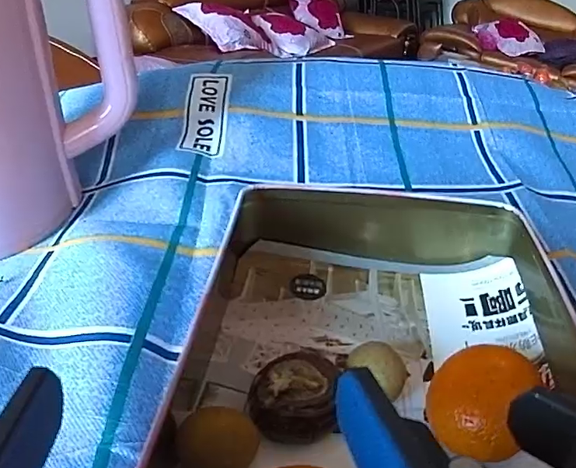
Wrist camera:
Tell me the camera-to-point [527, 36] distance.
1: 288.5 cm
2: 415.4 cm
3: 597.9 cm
1: 288.5 cm

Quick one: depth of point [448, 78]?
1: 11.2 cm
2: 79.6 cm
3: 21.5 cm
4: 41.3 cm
4: 41.3 cm

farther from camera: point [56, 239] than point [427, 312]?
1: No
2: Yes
2: Yes

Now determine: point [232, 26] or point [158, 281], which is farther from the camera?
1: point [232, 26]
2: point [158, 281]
1: point [232, 26]

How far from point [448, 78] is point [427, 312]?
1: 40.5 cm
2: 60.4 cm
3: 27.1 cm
3: 27.1 cm

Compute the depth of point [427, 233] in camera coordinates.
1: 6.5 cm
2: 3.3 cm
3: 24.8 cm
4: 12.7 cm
3: 24.8 cm

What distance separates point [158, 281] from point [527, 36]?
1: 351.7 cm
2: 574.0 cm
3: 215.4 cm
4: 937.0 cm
1: 351.7 cm

